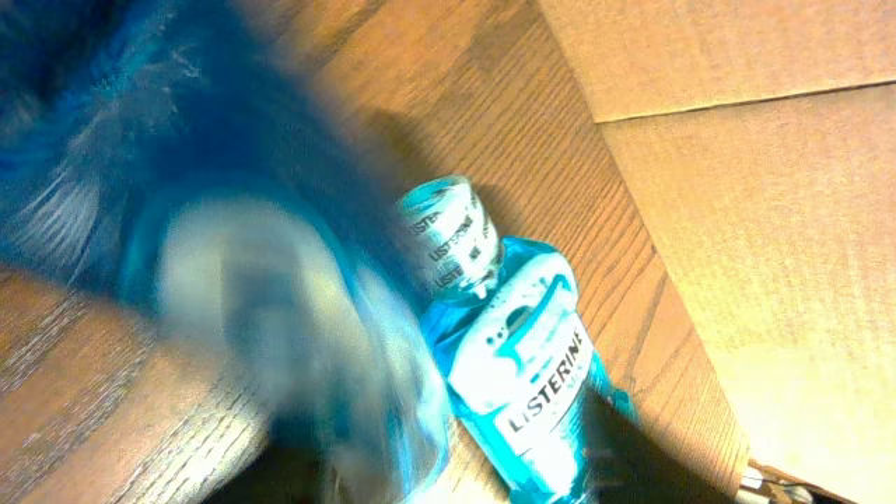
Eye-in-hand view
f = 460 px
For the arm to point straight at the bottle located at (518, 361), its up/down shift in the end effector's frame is 3.0 cm down.
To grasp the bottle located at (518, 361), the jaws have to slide right.
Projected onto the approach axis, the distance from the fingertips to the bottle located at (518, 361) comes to 5.7 cm.
